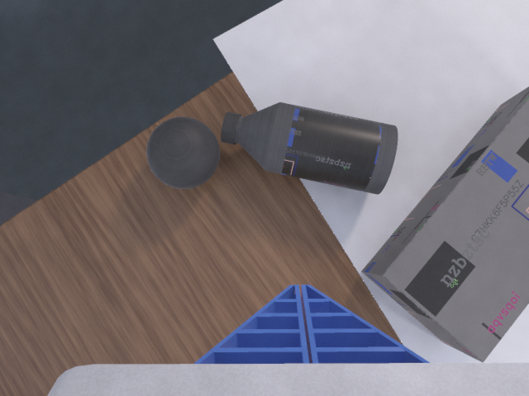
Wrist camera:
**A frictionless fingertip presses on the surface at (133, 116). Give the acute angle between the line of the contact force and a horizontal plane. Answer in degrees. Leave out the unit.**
0

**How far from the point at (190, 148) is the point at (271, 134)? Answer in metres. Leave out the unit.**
0.073

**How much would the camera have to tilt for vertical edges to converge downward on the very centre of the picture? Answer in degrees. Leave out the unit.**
8

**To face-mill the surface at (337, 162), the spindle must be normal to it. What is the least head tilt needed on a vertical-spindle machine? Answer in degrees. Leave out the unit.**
36

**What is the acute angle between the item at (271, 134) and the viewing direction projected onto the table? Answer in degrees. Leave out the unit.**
73

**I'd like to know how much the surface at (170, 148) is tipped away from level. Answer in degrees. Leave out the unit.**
10

